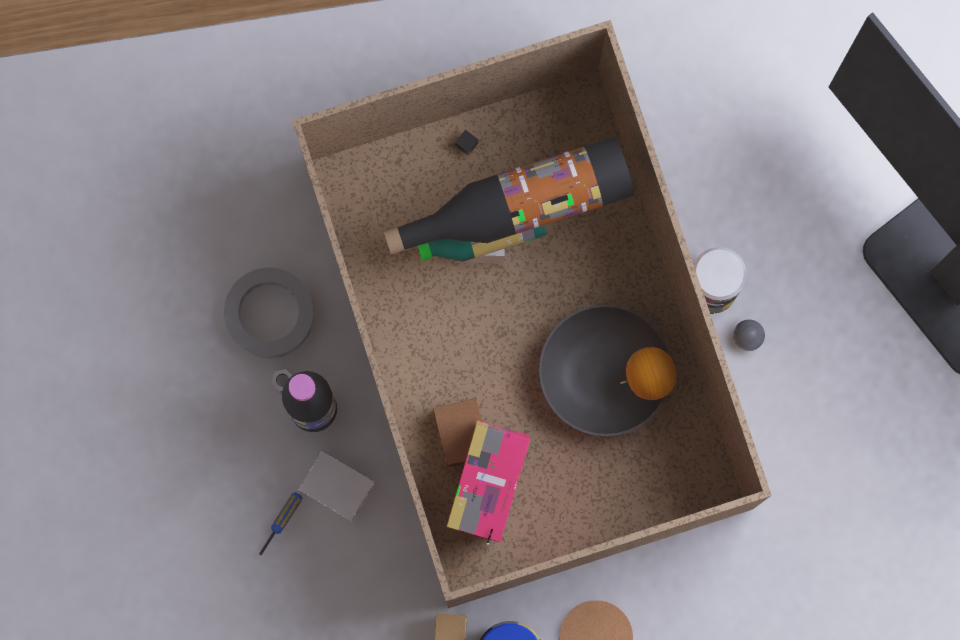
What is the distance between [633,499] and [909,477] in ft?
1.14

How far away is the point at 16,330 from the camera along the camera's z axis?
11.327ft

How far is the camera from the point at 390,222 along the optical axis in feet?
11.38

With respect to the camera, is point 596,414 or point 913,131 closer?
point 913,131

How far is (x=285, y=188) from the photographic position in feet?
11.41

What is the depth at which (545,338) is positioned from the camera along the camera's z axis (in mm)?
3448

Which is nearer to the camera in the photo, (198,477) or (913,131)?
(913,131)

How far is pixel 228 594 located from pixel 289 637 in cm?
9.3

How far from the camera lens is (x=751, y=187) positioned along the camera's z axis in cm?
347.9

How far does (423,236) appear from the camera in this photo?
3296mm

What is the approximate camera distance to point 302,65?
350.1 centimetres

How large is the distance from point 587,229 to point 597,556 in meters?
0.43

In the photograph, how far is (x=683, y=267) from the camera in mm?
3277

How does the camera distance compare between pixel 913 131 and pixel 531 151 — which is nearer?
pixel 913 131

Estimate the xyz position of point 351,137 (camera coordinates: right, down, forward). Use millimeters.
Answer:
(-160, -228, 3423)

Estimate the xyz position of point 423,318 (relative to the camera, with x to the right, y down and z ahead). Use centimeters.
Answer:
(-7.1, -0.2, 345.2)

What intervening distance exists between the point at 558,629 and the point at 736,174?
2.028ft
